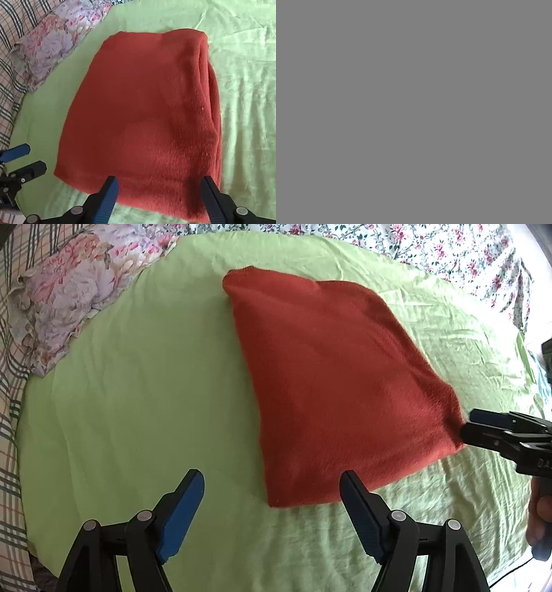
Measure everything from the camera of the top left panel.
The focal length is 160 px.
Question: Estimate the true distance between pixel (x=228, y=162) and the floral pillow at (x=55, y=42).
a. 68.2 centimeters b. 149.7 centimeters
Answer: a

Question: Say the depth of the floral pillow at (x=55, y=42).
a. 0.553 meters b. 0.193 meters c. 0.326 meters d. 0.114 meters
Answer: a

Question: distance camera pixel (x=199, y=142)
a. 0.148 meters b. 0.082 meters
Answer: a

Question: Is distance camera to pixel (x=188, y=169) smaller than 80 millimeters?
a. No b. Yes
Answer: a

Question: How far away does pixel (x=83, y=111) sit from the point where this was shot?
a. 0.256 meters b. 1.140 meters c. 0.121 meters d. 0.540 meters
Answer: a

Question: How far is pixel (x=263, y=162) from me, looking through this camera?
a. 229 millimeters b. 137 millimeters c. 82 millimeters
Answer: b

